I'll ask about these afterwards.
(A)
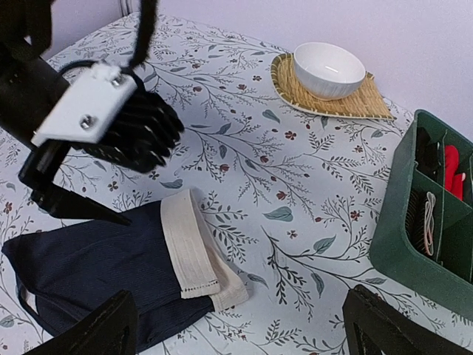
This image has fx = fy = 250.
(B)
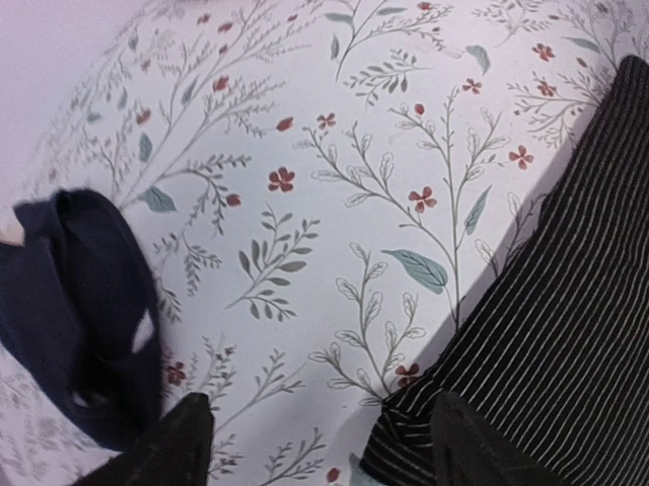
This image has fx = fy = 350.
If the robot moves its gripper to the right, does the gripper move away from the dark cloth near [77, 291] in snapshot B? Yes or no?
yes

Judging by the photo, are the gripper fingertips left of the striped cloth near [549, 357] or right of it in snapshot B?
left

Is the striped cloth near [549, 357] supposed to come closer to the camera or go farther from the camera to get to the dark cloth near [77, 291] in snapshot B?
farther

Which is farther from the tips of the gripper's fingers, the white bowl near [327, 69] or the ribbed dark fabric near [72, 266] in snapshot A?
the white bowl

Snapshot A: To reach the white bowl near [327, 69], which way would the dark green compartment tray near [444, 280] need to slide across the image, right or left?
left

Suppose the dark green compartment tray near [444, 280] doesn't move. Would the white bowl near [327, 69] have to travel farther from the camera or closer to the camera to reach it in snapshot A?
closer

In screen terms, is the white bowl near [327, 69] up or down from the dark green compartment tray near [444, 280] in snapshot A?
up

